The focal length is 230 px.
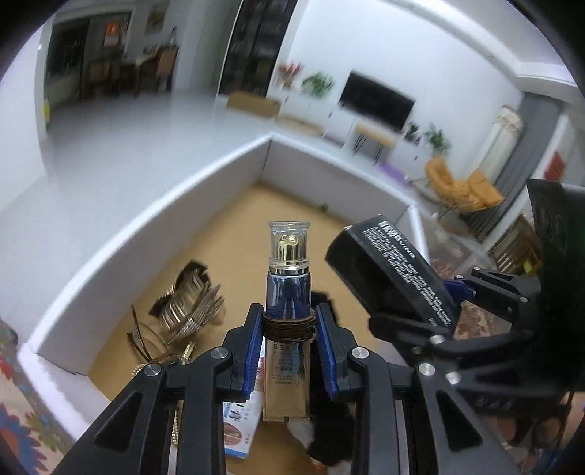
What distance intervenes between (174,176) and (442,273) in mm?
1571

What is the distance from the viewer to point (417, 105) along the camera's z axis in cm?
198.6

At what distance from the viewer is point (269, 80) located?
2.38 metres

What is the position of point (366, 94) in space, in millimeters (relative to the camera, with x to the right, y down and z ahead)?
(986, -2011, 2166)

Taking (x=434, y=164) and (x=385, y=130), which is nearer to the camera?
(x=434, y=164)

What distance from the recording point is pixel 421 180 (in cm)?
217.5

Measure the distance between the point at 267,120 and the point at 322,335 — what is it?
2.90m

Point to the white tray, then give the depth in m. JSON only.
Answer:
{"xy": [110, 256], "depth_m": 0.188}

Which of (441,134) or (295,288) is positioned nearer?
(295,288)

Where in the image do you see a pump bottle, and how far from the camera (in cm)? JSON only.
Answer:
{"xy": [288, 311], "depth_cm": 10.2}

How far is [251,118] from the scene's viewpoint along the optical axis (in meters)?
2.37

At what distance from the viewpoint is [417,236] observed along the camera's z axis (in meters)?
0.34

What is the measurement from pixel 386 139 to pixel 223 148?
1.83 metres

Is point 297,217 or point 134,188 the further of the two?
point 134,188

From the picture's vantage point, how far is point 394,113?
218.2cm

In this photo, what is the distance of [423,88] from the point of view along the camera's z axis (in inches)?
71.52

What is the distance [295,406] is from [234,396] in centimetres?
4.9

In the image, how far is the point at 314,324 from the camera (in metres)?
0.10

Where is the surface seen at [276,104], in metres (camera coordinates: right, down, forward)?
(-0.135, -1.844, 2.326)
